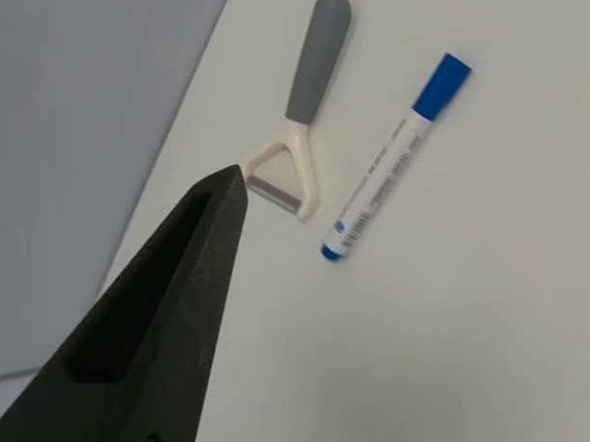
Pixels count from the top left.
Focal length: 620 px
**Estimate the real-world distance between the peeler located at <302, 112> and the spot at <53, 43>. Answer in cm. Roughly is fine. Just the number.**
16

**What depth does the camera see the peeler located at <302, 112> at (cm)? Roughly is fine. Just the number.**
41

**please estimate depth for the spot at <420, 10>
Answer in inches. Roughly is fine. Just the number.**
15

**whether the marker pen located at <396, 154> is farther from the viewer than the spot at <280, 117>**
No.

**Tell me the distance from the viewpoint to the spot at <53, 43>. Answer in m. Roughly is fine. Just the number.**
0.42

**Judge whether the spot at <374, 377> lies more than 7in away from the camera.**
Yes.

